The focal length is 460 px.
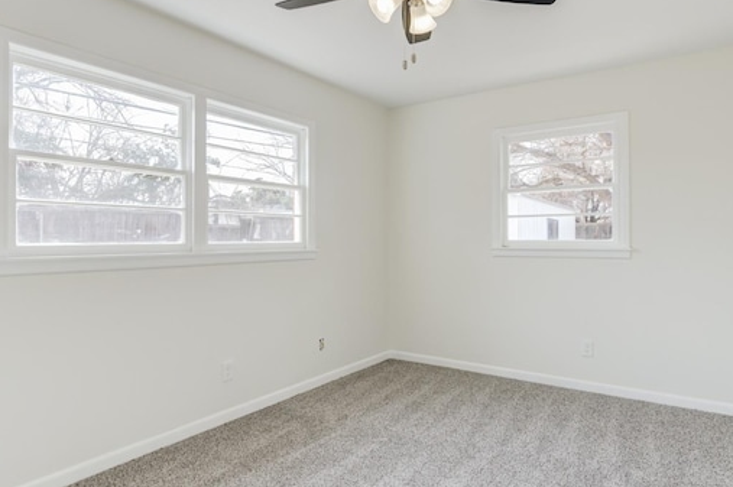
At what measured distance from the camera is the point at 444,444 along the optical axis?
107 inches

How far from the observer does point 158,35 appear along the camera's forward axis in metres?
2.77

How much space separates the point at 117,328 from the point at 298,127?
1.96 metres

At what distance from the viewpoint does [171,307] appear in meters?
2.84

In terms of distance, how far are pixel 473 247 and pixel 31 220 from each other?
3.17m

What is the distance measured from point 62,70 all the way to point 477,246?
10.5ft

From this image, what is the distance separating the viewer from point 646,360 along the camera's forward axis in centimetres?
333

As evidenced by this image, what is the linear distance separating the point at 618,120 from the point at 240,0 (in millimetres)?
2774

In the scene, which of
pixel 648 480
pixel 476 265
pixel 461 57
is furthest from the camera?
pixel 476 265

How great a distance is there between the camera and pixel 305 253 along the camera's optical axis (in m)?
3.75

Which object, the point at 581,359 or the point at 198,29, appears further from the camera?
the point at 581,359

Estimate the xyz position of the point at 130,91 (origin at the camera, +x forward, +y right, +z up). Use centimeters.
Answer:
(269, -134, 87)

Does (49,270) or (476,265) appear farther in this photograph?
(476,265)

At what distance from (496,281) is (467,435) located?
1551 millimetres

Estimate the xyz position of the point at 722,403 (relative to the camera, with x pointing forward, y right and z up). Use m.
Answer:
(3.05, 2.46, -1.11)

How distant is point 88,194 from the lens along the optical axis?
99.3 inches

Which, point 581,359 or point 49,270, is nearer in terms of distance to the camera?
point 49,270

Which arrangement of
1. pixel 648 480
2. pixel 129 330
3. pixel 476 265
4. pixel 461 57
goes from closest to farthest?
pixel 648 480 → pixel 129 330 → pixel 461 57 → pixel 476 265

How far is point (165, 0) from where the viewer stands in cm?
259

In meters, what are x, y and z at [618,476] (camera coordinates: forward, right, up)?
(2.30, 1.29, -1.19)

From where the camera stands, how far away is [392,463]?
8.25 feet

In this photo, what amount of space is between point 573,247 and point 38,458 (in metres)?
3.63

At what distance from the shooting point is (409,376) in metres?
4.05
